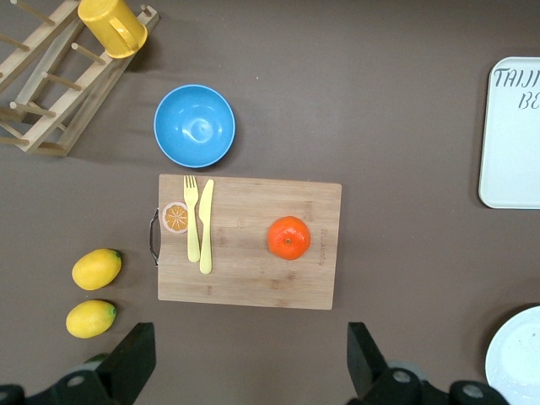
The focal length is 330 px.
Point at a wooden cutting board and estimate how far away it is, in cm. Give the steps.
Pixel: (248, 276)
Endpoints: (161, 237), (335, 246)
Span in the image = √((335 − 161)² + (246 − 237)²) = 174 px
Actual span ≈ 32.2 cm
Depth = focal length × actual span ÷ span in the image = 330 × 32.2 ÷ 174 = 61.1 cm
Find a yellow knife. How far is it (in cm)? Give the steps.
Pixel: (205, 206)
Endpoints: (204, 273), (206, 181)
Span in the image = √((206 − 204)² + (273 − 181)²) = 92 px
Actual span ≈ 17.0 cm
Depth = focal length × actual span ÷ span in the image = 330 × 17.0 ÷ 92 = 61.0 cm
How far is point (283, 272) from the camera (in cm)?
60.7
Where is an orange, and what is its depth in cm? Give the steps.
Pixel: (289, 236)
Endpoints: (267, 237), (310, 237)
Span in the image = 310 − 267 = 43 px
Actual span ≈ 7.1 cm
Depth = focal length × actual span ÷ span in the image = 330 × 7.1 ÷ 43 = 54.5 cm
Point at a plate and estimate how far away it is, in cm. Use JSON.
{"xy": [512, 359], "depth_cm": 63.2}
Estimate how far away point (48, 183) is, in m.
0.609
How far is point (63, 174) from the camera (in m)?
0.607
